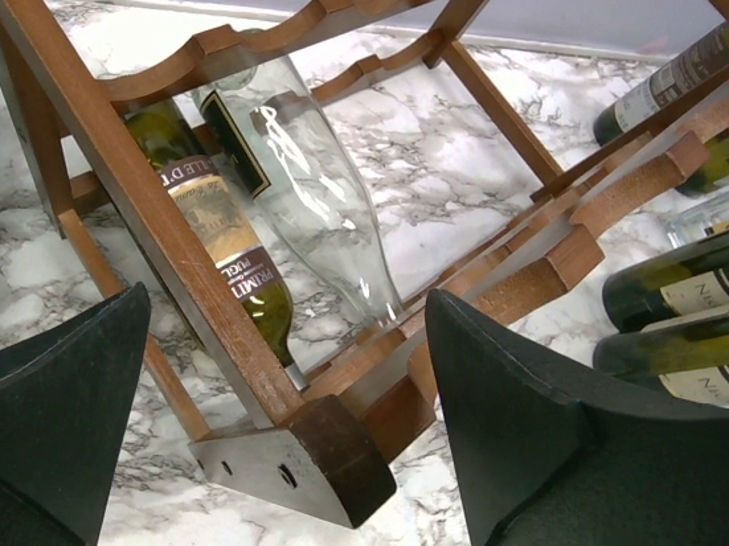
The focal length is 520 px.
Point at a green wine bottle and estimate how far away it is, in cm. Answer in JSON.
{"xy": [686, 280], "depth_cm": 44.3}
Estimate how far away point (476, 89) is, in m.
0.54
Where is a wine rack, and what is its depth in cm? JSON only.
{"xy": [312, 452], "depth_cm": 13.8}
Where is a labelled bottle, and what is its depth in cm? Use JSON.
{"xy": [281, 143], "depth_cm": 38.3}
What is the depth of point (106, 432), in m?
0.12
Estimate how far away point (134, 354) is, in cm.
13.7
